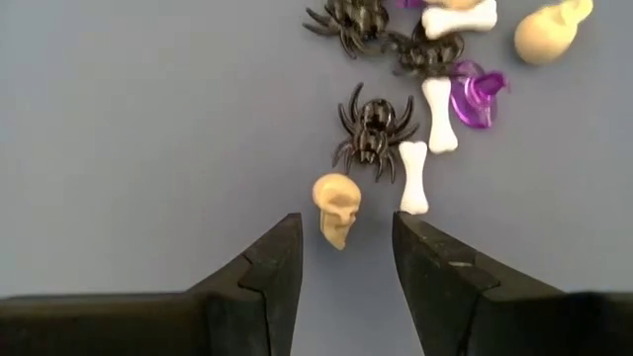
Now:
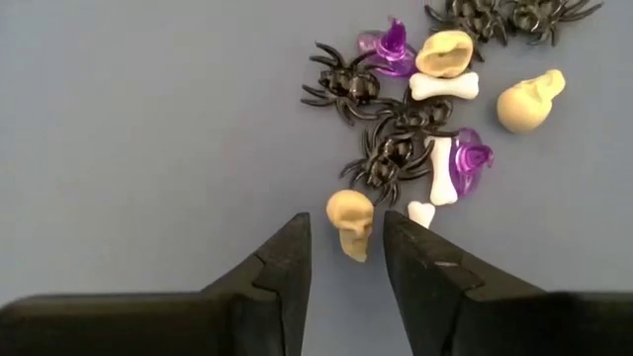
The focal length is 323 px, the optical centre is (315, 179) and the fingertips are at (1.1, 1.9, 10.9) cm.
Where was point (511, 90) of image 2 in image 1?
[533, 16]
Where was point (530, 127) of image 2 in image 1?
[551, 56]
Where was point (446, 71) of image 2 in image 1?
[460, 1]
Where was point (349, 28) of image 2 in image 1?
out of view
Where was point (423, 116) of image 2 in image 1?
[431, 54]
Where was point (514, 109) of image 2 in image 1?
[534, 36]
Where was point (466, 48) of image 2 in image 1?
out of view
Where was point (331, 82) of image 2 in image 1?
[338, 10]
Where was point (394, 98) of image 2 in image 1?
[402, 33]
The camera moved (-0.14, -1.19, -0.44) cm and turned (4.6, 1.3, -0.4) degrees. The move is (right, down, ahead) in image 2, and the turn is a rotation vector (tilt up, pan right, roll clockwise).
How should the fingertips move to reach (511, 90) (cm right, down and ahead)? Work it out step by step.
Match in image 1: (533, 16)
Lens distortion: small
With the camera's turn undone = (533, 16) rotated by (-4.6, -1.3, 0.4) degrees = (516, 51)
Shift in y = 51 − 90 = -39 px
Pixels from centre = 51 − 179 = -128 px
Depth = (focal length × move down − pixels from centre × move ahead) ÷ shift = (323 × (-1.19) − (-128) × (-0.44)) ÷ (-39) = (-384.37 − 56.32) ÷ (-39) = -440.69 ÷ (-39) = 11.3 cm
Right of the camera = (x − centre x) × depth ÷ focal length = (511 − 315) × 11.3 ÷ 323 = 6.9 cm
Down from the camera = (y − centre y) × depth ÷ focal length = (90 − 179) × 11.3 ÷ 323 = -3.1 cm
Offset = (right, down, depth) − fingertips = (6.9, -3.1, 11.3) − (1.1, 1.9, 10.9) = (5.8, -5.0, 0.4) cm
Is that point where the fingertips would close? no
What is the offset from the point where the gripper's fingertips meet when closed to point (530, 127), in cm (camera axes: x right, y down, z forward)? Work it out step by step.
Match in image 1: (551, 56)
Lens distortion: small
With the camera's turn undone = (551, 56) rotated by (-4.6, -1.3, 0.4) degrees = (535, 88)
Shift in y = 88 − 127 = -39 px
Pixels from centre = 88 − 179 = -91 px
Depth = (focal length × move down − pixels from centre × move ahead) ÷ shift = (323 × (-1.19) − (-91) × (-0.44)) ÷ (-39) = (-384.37 − 40.04) ÷ (-39) = -424.41 ÷ (-39) = 10.9 cm
Right of the camera = (x − centre x) × depth ÷ focal length = (530 − 315) × 10.9 ÷ 323 = 7.3 cm
Down from the camera = (y − centre y) × depth ÷ focal length = (127 − 179) × 10.9 ÷ 323 = -1.8 cm
Offset = (right, down, depth) − fingertips = (7.3, -1.8, 10.9) − (1.1, 1.9, 10.9) = (6.2, -3.7, 0.0) cm
Is that point where the fingertips would close? no
